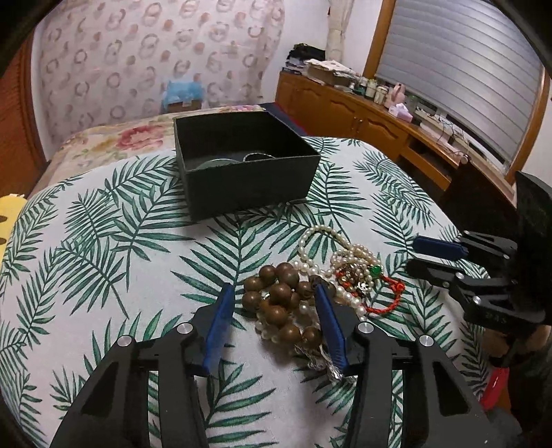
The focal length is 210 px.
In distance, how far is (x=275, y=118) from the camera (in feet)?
0.79

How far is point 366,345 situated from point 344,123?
5.294 feet

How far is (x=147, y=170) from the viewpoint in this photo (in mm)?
220

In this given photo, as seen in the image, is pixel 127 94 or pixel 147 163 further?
pixel 127 94

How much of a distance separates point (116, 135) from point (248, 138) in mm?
1066

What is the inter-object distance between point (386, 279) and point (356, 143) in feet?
1.01

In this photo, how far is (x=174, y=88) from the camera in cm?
138.7

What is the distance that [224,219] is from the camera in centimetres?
19.3

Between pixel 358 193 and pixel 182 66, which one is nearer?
pixel 358 193

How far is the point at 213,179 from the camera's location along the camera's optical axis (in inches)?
6.19

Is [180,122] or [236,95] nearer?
[180,122]

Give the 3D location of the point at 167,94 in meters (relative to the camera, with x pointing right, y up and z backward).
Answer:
(-0.962, 1.240, -1.393)

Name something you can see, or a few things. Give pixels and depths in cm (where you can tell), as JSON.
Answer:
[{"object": "pearl strands", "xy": [331, 252]}, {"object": "wooden bead bracelet", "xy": [279, 296]}, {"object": "black box", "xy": [242, 165], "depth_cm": 16.0}, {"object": "leaf-print table", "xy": [104, 241], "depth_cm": 15.0}]

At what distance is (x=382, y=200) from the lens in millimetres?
266

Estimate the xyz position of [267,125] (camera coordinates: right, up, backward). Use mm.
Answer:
(-11, 145, -256)

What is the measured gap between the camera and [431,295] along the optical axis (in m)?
0.17

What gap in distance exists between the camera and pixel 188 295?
140 mm

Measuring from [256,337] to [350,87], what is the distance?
1.89 meters
